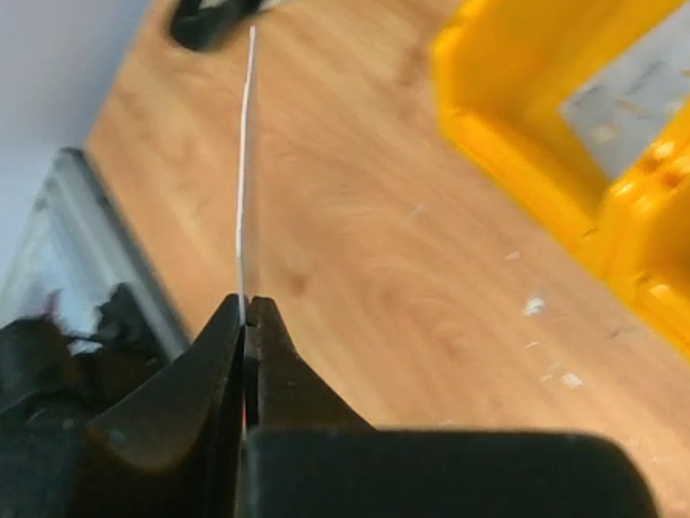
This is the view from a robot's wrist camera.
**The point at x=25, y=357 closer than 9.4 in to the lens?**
No

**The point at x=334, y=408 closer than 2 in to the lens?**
No

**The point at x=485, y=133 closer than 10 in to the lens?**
No

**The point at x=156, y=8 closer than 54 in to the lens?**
Yes

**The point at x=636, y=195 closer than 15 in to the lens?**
Yes

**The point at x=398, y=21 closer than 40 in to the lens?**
Yes

